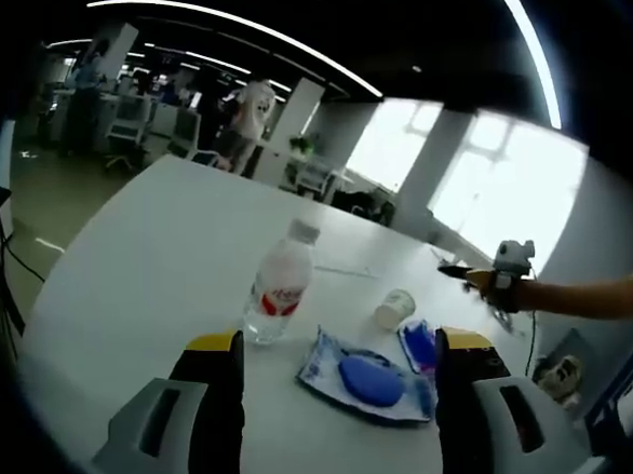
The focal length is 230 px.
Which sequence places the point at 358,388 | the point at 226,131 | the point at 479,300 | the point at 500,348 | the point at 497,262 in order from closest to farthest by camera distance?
the point at 358,388
the point at 497,262
the point at 500,348
the point at 479,300
the point at 226,131

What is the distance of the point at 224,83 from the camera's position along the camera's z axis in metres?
2.412

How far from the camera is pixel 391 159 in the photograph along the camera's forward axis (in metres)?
3.601

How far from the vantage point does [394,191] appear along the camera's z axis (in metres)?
3.419

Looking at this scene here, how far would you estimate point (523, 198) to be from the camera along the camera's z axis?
169.5 cm

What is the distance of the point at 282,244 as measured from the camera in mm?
240

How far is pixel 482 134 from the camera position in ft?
7.222

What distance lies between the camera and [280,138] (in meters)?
5.161

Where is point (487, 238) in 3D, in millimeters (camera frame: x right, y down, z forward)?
(1908, 17, 2045)

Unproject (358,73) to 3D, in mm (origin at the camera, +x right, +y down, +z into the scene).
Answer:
(755, -3200, 3610)

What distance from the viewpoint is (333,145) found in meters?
5.119

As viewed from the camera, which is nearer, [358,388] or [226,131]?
[358,388]

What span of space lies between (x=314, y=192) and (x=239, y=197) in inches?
110.39

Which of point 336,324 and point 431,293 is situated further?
point 431,293

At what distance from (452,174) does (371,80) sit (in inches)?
109.40

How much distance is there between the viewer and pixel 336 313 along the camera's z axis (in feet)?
1.363

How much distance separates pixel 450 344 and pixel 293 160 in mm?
3407

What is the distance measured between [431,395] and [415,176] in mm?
3329

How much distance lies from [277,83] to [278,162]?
3140mm

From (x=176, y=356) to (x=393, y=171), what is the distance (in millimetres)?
3806

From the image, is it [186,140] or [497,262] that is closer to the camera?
[497,262]

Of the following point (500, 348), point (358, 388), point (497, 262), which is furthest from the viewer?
point (500, 348)

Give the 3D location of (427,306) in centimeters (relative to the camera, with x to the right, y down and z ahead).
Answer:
(33.1, 21.1, 61.2)
